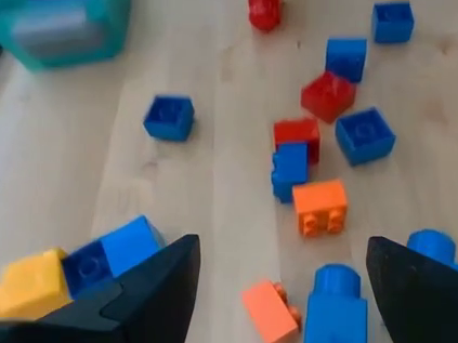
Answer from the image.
Of the blue block at (335,320) and the orange block at (322,208), which has the smaller depth?
a: the blue block b: the orange block
a
Tell me if the orange block at (322,208) is wider than 6.8 centimeters.
a: Yes b: No
b
Measure the orange block at (322,208) to the blue block at (335,320), straight line.
a: 14.2 centimeters b: 30.4 centimeters c: 6.7 centimeters
c
